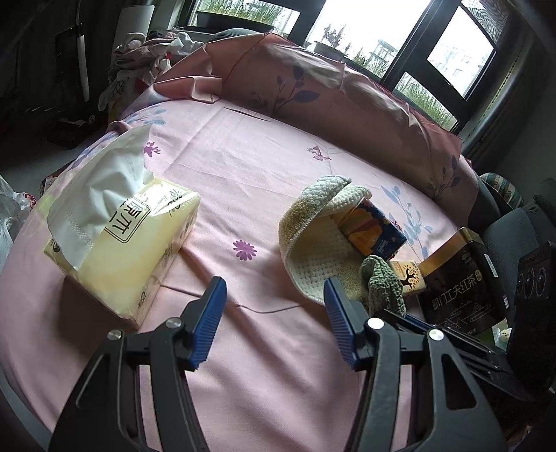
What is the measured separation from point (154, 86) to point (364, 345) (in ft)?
1.722

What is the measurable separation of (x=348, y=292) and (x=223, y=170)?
0.713 ft

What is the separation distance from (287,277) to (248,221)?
0.077m

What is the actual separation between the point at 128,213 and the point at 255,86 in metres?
0.486

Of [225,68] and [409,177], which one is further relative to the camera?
[409,177]

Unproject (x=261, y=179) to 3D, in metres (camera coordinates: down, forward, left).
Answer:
(-0.065, 0.297, 0.023)

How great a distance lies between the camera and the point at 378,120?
0.490 m

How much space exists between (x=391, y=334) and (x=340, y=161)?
42.2 cm

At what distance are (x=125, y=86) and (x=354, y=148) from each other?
63.7cm

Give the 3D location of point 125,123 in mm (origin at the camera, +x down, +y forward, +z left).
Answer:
(-157, 240, 234)

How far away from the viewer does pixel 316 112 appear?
0.487m

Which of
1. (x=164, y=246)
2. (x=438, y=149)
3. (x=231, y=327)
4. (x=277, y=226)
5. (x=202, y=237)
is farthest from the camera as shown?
(x=438, y=149)

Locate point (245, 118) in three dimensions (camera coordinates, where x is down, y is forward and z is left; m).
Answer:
(-0.222, 0.401, 0.067)

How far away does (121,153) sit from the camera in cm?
12.0

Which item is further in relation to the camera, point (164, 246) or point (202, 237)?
point (202, 237)

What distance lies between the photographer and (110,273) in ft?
0.331

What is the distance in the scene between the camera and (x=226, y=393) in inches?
4.78

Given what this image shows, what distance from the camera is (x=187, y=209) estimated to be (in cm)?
16.3

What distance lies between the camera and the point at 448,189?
1.856 ft

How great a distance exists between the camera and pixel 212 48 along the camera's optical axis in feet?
1.216

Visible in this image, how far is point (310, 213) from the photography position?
20.0 cm

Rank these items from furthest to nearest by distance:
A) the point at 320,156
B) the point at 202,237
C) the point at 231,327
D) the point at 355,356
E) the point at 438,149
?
the point at 438,149 → the point at 320,156 → the point at 202,237 → the point at 231,327 → the point at 355,356

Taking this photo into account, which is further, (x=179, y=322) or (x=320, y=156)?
(x=320, y=156)
